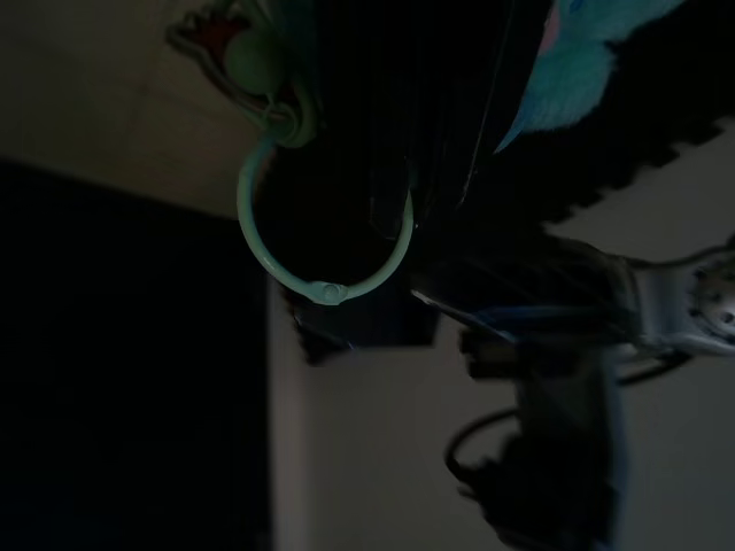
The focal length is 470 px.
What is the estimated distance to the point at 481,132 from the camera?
73 millimetres

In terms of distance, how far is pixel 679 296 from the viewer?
234mm

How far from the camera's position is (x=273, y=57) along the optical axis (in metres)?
0.088

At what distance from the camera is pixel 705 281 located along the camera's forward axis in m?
0.234

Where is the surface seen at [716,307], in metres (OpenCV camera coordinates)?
(0.172, 0.018, 0.229)

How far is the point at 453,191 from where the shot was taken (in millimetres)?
86

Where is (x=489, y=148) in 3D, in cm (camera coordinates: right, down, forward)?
(2.0, -2.0, 7.8)

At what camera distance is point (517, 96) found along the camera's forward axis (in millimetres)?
70

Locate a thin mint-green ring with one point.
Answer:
[316,237]

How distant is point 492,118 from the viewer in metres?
0.072

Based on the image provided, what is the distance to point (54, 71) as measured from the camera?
0.846m
